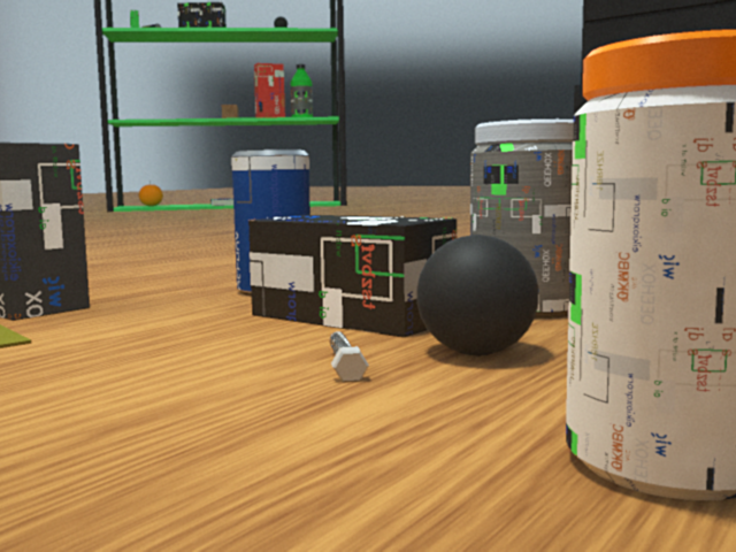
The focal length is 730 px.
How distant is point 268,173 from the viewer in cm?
59.2

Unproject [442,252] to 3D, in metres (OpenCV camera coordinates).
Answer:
(0.040, -0.013, 0.395)

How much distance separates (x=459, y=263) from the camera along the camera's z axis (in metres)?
0.381

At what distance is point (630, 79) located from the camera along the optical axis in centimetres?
21.9

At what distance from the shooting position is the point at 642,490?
233 mm

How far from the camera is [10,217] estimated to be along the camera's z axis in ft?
1.682

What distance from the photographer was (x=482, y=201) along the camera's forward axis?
513 millimetres

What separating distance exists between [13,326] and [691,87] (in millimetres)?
458

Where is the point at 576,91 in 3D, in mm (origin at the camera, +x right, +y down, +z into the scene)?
(546, -484, 1936)

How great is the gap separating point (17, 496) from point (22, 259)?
0.333m

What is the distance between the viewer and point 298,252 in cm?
49.5

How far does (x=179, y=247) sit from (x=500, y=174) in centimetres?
66.2

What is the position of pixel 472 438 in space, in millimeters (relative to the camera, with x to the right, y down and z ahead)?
(40, 62, 281)

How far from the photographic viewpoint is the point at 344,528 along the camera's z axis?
0.210m

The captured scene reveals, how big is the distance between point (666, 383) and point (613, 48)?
101 mm

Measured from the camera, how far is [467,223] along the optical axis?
1.447m

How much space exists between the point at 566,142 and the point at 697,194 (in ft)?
0.964
